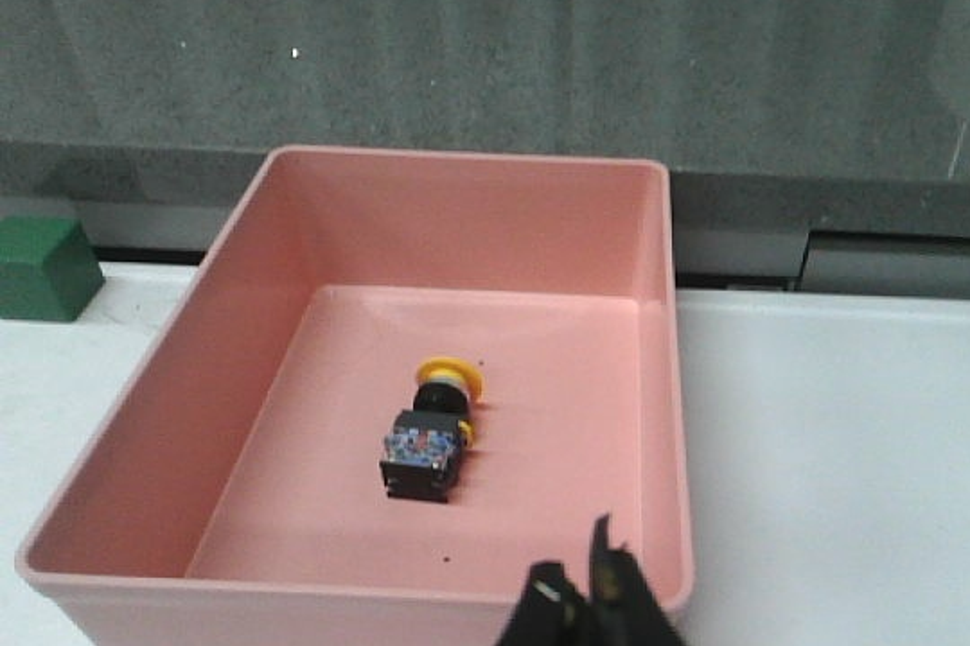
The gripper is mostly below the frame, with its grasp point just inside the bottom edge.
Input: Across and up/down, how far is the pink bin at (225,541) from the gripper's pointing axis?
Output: left by 17.3 cm / down by 15.4 cm
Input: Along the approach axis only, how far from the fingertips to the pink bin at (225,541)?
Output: about 28.2 cm
